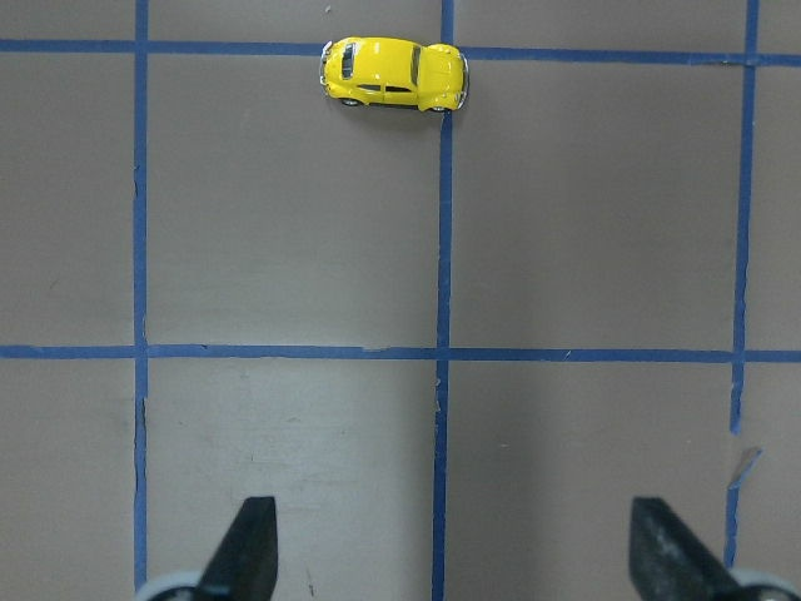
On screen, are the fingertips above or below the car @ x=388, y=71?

In the image, the fingertips are below the car @ x=388, y=71.

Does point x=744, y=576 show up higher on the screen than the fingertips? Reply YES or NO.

NO.

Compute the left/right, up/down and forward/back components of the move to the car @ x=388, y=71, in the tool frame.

The gripper should go 2.4 centimetres to the left, 19.7 centimetres up and 28.2 centimetres forward.

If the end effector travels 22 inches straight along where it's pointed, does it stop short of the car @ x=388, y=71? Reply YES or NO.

NO.

